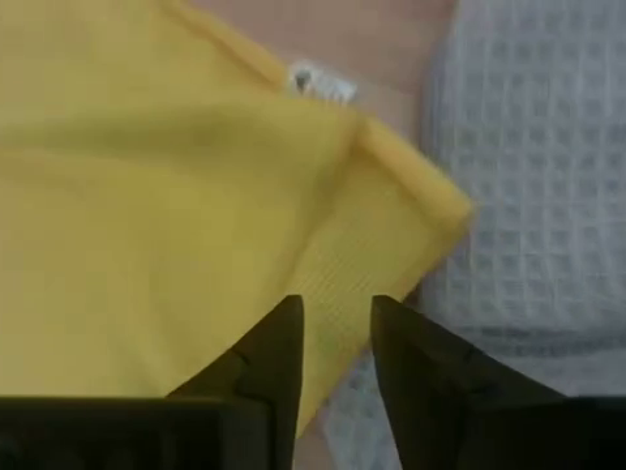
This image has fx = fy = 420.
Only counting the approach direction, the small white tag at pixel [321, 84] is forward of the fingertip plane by 0.048 metres.
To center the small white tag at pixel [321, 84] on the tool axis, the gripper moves 0.002 metres to the left and 0.054 metres up.
